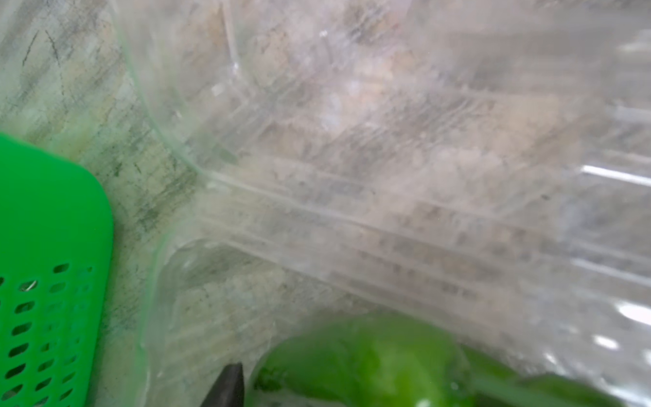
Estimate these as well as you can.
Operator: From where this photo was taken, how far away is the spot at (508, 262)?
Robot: 10.1 cm.
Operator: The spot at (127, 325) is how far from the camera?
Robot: 14.9 cm.
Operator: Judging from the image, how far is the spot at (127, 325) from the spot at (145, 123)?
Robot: 9.0 cm.
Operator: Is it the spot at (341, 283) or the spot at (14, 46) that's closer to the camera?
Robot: The spot at (341, 283).
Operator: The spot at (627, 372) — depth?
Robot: 9.3 cm.
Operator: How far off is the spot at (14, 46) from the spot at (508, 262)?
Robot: 27.6 cm.
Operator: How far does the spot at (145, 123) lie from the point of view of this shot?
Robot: 14.8 cm.
